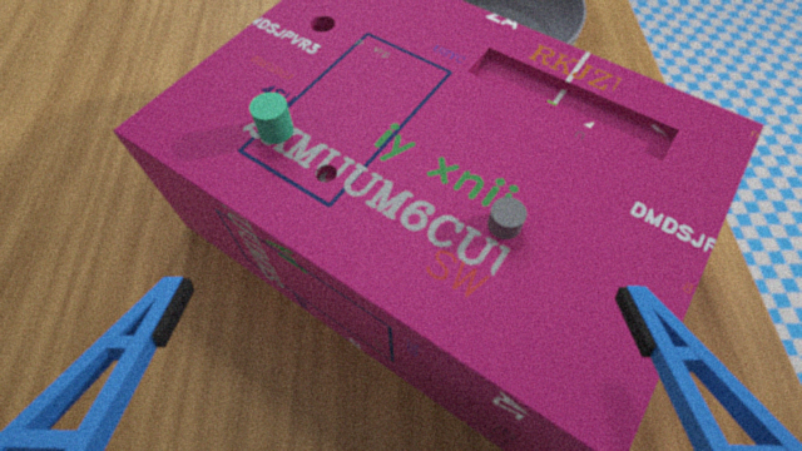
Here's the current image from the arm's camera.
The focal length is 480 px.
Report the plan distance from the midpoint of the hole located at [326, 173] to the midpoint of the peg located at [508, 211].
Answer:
0.064 meters.
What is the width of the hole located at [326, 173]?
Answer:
0.008 meters.
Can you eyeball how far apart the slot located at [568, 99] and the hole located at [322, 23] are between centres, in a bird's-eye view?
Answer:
0.110 meters.
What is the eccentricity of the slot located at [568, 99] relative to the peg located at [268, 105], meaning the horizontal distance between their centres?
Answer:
0.113 meters.
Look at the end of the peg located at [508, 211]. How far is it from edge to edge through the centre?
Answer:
0.011 meters.
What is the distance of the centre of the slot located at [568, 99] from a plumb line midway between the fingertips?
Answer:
0.110 meters.
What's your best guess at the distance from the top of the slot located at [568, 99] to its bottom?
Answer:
0.005 meters.
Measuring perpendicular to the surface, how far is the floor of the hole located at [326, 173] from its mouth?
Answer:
0.004 meters.
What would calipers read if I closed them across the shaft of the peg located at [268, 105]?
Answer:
0.013 meters.
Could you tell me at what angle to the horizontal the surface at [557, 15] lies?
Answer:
57°.
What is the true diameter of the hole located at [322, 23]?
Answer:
0.011 meters.
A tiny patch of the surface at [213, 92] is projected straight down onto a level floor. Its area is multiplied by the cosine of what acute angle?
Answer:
0°.
